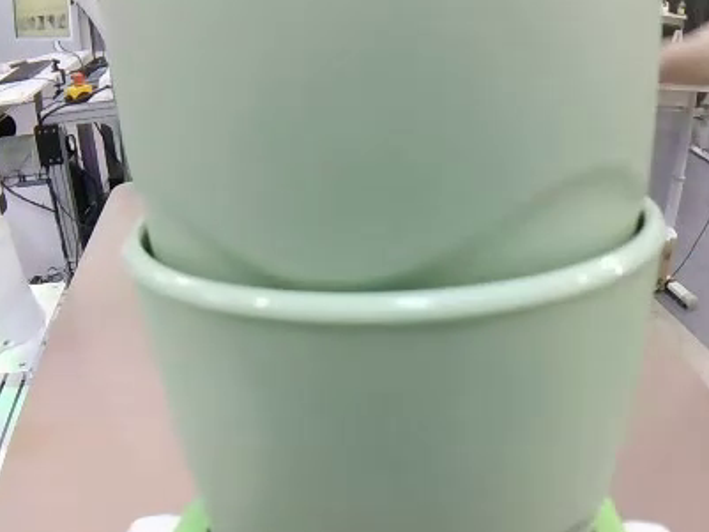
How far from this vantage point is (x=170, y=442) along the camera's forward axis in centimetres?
47.4

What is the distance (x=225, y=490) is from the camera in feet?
0.280

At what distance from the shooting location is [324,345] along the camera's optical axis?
0.066 metres

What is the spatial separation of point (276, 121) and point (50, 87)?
265.5 centimetres

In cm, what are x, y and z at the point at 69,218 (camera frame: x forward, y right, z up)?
(234.2, -113.4, 19.0)

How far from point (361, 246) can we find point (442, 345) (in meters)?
0.013

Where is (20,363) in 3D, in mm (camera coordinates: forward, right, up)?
(776, -457, -132)

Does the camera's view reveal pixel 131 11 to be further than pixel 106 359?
No

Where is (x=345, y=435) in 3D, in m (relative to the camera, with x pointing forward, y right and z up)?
(0.071, -0.001, -0.020)

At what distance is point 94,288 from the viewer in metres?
0.688

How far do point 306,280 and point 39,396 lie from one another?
1.785ft

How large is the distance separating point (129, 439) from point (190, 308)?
453 millimetres

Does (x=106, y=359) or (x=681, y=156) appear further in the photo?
(x=681, y=156)

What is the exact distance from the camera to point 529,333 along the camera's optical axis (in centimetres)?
6.6

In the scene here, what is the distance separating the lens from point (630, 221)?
0.241 feet

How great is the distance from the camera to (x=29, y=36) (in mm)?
2850

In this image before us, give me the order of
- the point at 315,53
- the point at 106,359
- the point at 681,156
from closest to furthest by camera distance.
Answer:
the point at 315,53
the point at 106,359
the point at 681,156

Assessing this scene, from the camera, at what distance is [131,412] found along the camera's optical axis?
1.643 feet

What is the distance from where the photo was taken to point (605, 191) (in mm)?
68

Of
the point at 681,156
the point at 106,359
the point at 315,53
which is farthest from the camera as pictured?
the point at 681,156

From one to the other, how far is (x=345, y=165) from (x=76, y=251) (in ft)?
8.439

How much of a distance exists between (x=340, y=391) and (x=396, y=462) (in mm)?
12
